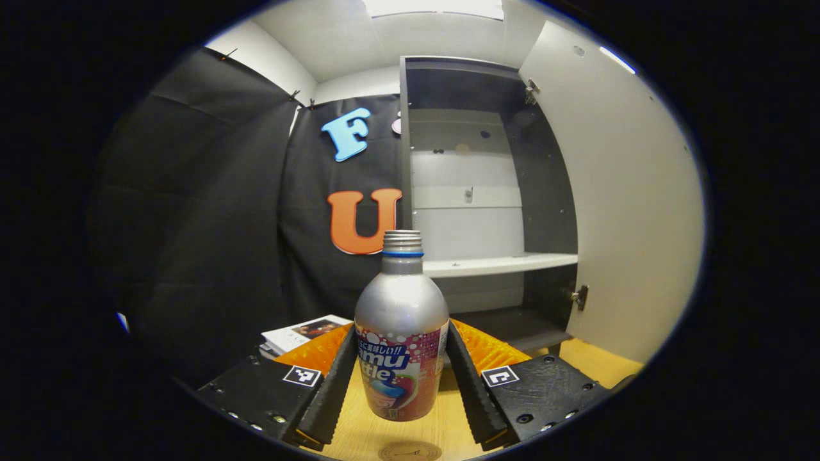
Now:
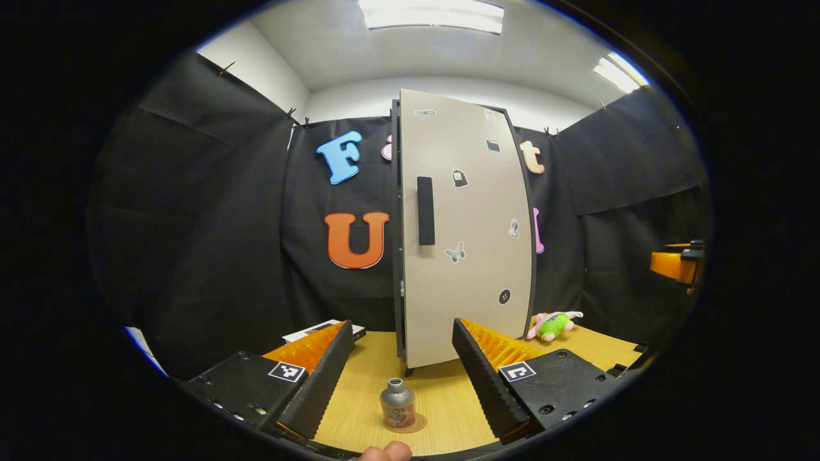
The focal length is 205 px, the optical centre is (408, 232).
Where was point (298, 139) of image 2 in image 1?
[302, 121]
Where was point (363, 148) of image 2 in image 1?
[372, 124]
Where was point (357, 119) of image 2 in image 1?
[364, 97]
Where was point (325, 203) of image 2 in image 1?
[329, 182]
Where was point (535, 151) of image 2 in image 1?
hidden
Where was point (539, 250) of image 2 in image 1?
hidden
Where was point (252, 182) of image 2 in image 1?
[249, 160]
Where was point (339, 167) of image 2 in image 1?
[346, 144]
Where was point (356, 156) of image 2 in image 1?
[364, 132]
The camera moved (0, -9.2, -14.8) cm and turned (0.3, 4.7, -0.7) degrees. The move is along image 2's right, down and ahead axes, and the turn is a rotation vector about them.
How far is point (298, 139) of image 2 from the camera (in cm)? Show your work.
In image 1: (302, 121)
Lens distortion: too large to triangulate
Depth ≈ 96.8 cm
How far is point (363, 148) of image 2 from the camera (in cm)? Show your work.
In image 1: (372, 124)
Lens distortion: too large to triangulate
Depth ≈ 101.2 cm
